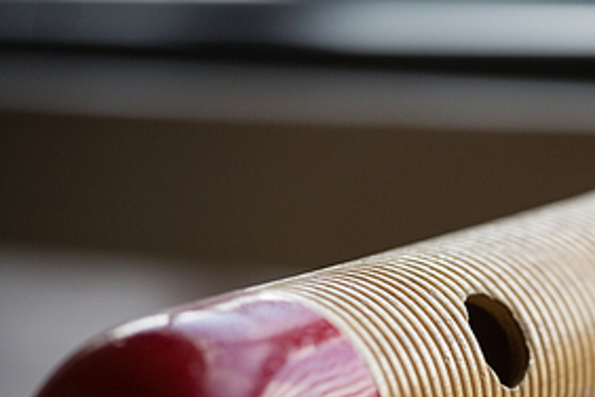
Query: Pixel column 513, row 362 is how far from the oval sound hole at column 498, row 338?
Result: 1 centimeter
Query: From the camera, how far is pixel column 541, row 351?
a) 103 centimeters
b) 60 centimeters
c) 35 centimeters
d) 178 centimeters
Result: b)
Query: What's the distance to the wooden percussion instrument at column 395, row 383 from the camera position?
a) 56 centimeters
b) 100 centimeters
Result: a)
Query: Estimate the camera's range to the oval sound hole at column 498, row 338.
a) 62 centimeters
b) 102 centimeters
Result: a)
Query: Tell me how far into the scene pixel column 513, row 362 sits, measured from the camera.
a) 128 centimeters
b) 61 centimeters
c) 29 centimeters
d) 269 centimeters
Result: b)
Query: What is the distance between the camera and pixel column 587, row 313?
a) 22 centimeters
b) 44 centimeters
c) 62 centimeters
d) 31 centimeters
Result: c)
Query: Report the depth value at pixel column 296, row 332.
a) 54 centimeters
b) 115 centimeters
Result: a)
